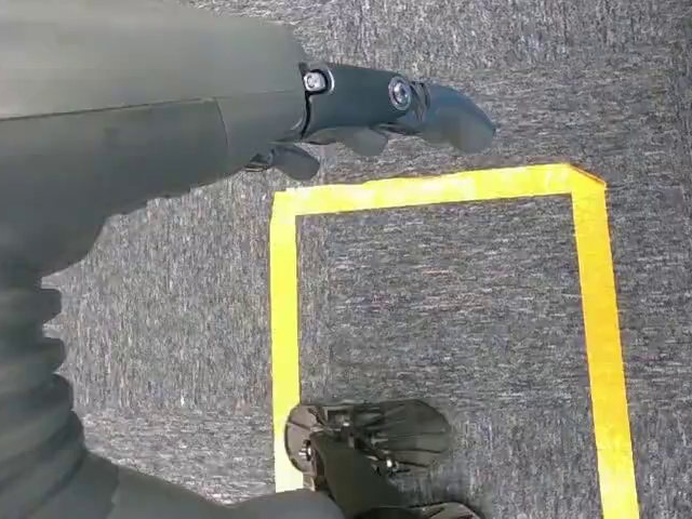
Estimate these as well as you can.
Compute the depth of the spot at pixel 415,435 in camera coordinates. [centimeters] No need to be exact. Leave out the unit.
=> 35
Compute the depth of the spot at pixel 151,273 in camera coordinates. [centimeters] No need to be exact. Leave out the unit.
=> 46
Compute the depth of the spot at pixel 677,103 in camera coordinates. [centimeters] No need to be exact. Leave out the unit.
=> 31
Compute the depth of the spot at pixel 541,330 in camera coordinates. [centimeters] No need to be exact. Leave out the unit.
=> 34
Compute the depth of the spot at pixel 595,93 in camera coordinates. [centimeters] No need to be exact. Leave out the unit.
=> 33
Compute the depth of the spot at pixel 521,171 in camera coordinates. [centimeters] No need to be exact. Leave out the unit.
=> 34
